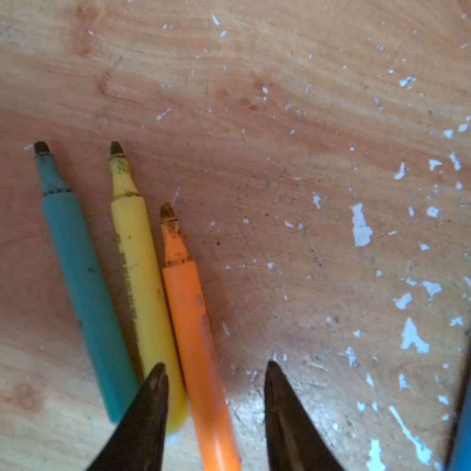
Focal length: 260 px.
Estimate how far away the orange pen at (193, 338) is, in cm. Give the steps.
Physical size ≈ 1.5 cm
Opposite edges: (177, 342), (211, 335)
Apparent size = √((211 − 177)² + (342 − 335)²) = 35 px
Depth = focal length × physical size / apparent size = 260 × 1.5 / 35 = 11.1 cm
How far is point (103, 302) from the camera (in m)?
0.115
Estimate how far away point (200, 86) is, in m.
0.132
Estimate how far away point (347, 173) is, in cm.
13.2
